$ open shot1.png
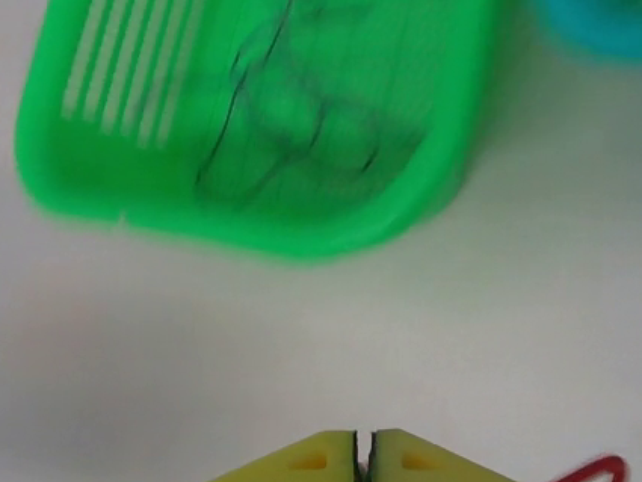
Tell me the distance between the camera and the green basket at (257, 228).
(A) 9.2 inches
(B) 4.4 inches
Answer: (A) 9.2 inches
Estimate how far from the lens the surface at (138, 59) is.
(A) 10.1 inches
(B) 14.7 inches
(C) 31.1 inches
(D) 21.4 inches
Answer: (B) 14.7 inches
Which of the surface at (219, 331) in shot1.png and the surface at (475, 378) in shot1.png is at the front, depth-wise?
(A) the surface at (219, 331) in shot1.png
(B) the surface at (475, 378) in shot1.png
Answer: (B) the surface at (475, 378) in shot1.png
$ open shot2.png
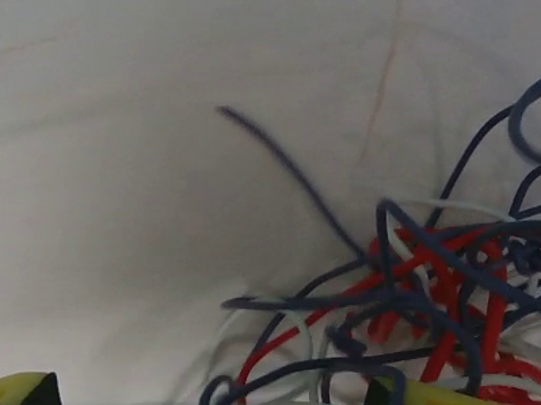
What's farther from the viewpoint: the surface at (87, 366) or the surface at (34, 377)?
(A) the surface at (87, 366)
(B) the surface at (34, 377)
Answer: (A) the surface at (87, 366)
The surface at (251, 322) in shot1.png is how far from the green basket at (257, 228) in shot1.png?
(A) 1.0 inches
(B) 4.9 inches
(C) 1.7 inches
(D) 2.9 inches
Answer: (B) 4.9 inches
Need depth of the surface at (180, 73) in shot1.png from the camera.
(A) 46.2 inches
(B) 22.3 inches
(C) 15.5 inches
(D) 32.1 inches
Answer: (C) 15.5 inches
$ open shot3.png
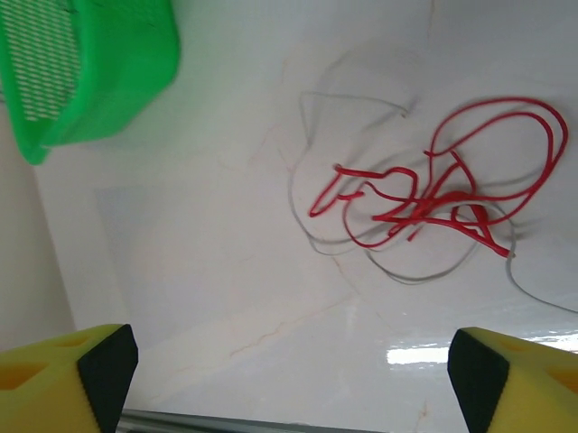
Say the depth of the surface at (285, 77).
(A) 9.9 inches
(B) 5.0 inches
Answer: (A) 9.9 inches
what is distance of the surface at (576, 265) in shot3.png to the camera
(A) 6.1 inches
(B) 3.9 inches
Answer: (A) 6.1 inches
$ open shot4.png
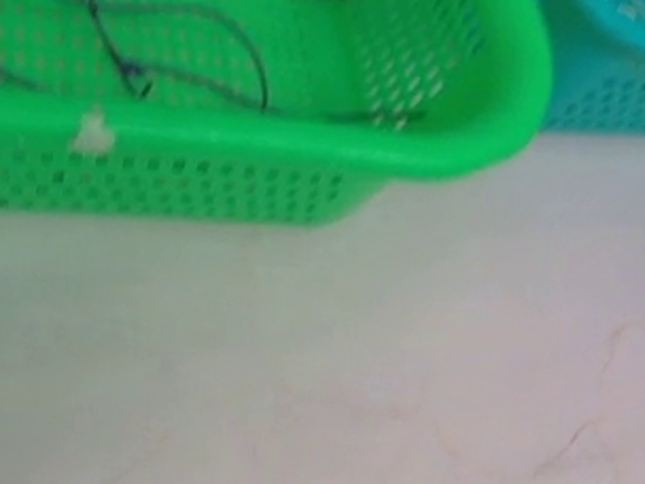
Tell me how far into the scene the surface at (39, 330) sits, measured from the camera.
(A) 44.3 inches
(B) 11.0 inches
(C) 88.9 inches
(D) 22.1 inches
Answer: (B) 11.0 inches
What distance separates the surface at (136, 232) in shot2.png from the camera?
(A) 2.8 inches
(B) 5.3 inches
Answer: (B) 5.3 inches
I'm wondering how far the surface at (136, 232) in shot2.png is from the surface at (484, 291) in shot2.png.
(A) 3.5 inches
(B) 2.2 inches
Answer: (A) 3.5 inches
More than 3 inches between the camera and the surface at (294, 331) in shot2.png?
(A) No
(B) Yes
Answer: (B) Yes
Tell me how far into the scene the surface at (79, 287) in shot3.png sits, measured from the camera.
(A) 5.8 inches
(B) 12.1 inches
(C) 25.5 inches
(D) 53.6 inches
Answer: (C) 25.5 inches
